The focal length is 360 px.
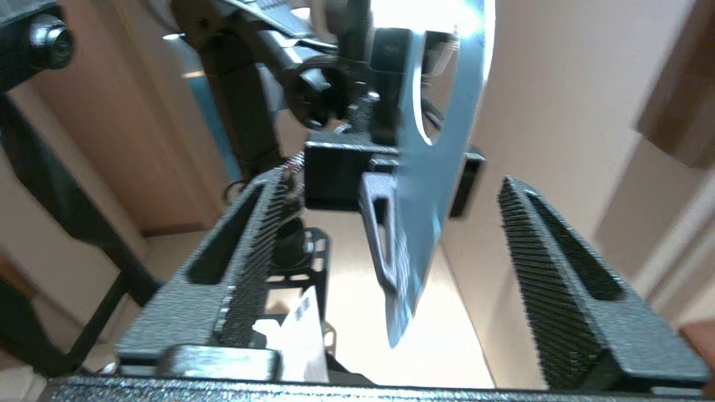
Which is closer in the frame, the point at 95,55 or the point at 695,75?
the point at 695,75

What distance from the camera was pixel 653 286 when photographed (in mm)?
378

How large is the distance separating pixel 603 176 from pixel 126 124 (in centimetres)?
148.0

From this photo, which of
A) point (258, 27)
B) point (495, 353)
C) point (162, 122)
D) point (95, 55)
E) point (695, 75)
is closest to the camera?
point (695, 75)

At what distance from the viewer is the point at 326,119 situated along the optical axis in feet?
1.15

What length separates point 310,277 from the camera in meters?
0.66

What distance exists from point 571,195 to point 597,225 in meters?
0.06

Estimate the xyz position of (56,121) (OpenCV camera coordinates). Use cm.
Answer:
(-110.0, -29.8, 130.6)

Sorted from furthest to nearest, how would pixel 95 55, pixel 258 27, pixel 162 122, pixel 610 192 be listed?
pixel 162 122
pixel 95 55
pixel 610 192
pixel 258 27

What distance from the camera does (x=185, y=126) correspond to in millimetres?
1465

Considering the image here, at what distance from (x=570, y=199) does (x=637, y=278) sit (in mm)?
136

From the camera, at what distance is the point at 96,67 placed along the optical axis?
1194mm

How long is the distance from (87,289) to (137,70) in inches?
31.59

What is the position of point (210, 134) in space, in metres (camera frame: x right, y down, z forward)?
(-0.675, -0.317, 1.652)

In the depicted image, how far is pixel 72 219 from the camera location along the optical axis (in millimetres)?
227

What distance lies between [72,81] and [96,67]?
11.0cm

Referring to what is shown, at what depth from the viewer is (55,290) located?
1172 mm

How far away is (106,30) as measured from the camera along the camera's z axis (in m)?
1.14

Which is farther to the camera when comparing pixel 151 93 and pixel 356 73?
pixel 151 93

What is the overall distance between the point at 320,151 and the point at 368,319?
40.99 inches

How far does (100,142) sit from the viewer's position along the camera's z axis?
136.5 cm

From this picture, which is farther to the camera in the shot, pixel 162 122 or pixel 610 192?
pixel 162 122

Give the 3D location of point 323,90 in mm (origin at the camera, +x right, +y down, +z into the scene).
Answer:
(-32, -103, 328)
